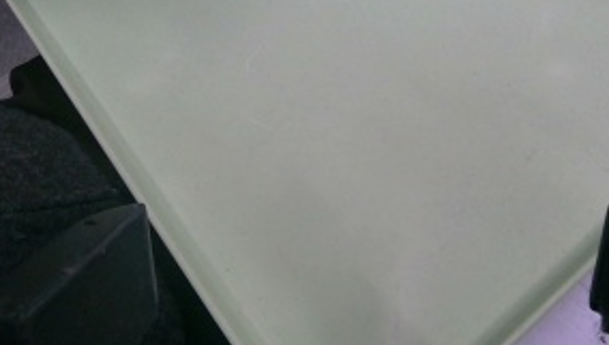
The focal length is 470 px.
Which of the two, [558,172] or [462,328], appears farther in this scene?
[558,172]

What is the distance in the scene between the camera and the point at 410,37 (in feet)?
0.77

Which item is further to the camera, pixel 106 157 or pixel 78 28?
pixel 78 28

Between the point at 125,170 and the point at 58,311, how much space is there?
6.00 inches

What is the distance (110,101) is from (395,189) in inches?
5.97

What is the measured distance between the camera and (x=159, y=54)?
0.26 meters

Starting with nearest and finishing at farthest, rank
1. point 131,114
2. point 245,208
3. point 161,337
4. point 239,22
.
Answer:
point 161,337 → point 245,208 → point 131,114 → point 239,22

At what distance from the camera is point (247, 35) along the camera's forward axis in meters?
0.25

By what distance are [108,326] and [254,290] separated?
107mm

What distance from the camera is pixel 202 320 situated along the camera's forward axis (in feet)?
0.61

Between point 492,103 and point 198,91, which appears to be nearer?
point 492,103

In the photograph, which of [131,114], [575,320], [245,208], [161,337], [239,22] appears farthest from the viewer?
[239,22]

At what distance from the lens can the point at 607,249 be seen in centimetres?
8.8

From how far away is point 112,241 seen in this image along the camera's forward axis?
0.255 ft

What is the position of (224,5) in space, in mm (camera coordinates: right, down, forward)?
(-45, -94, 270)

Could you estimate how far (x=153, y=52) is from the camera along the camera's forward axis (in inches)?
10.15

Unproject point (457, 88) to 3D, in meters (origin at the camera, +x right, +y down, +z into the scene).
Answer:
(0.071, -0.039, 0.215)

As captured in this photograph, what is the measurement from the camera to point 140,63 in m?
0.26

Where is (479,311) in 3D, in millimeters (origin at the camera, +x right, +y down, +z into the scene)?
(63, 50, 162)

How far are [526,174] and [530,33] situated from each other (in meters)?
0.08

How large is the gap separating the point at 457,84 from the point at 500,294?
10.0 cm

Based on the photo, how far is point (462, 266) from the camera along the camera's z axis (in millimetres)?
171

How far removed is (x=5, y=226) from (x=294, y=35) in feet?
0.52
